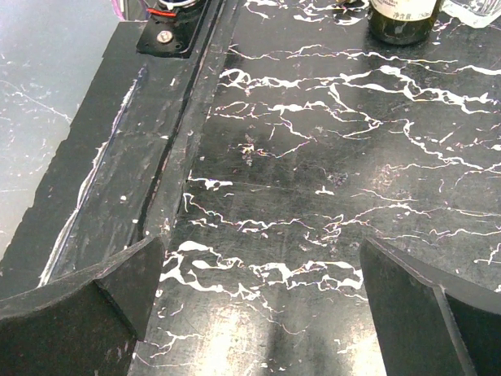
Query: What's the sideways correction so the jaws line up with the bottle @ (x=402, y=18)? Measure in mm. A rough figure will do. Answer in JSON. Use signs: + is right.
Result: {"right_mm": 146}
